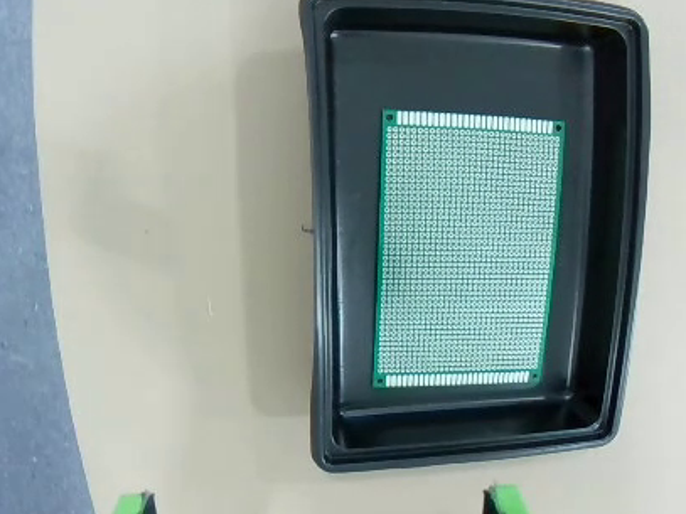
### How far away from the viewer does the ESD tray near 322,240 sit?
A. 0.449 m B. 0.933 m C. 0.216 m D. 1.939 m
C

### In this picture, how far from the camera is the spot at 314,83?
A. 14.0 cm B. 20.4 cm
B

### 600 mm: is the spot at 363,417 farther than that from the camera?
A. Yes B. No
B

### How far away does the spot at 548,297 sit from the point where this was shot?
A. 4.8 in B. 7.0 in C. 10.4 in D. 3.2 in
C

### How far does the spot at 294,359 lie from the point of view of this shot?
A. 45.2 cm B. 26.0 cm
B

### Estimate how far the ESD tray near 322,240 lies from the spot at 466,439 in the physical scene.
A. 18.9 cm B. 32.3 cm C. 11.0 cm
C

